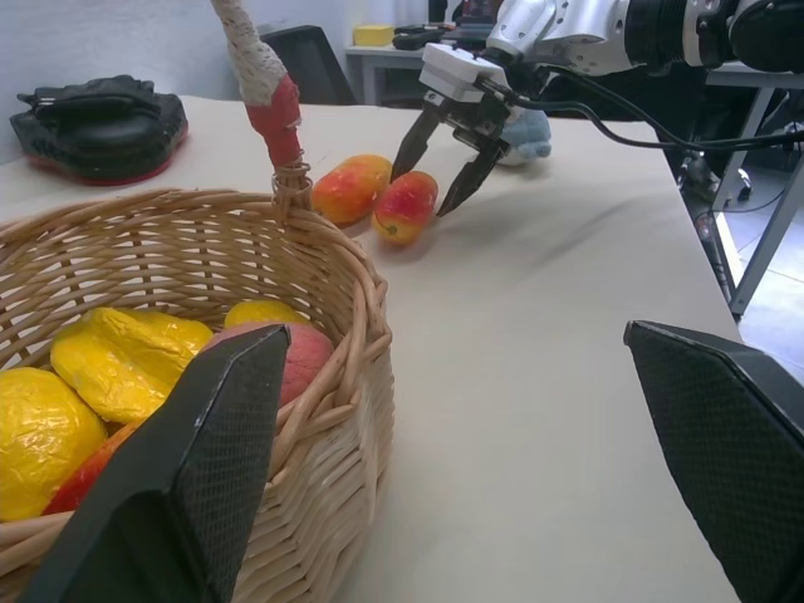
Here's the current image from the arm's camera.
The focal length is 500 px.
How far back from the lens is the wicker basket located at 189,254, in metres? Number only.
0.27
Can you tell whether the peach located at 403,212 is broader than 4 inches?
no
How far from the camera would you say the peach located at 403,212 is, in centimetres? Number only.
40
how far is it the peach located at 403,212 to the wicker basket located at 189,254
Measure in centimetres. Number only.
18
